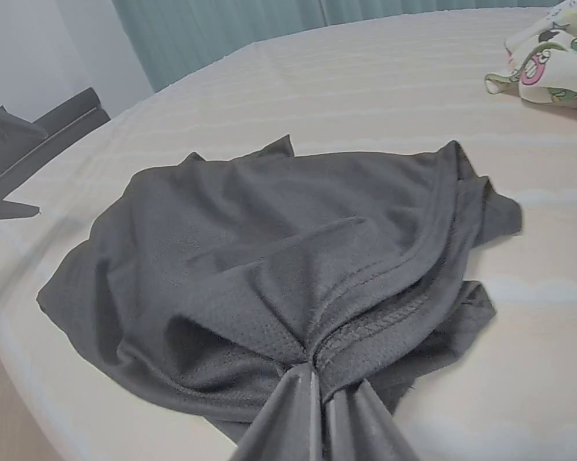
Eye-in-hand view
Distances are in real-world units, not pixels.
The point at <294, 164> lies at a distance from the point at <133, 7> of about 2.542 m.
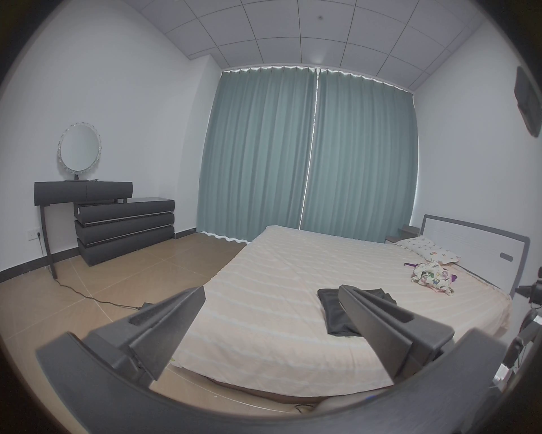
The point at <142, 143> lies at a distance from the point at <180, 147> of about 0.502 m.
